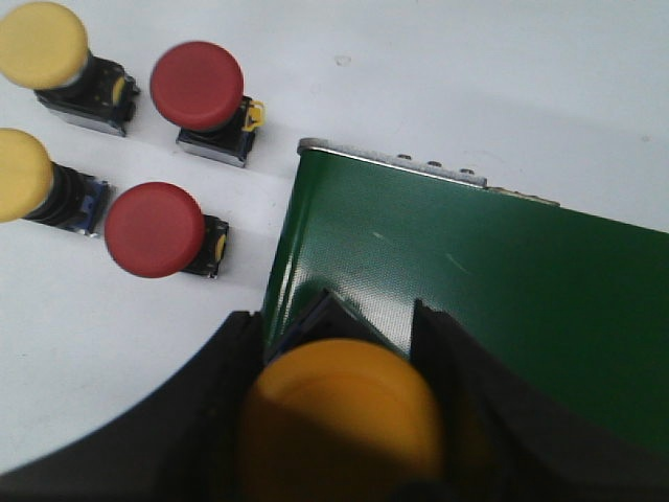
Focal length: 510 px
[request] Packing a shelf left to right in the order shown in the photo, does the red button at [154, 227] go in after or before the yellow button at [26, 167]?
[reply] after
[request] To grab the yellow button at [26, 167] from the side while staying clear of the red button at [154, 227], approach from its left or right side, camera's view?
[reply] left
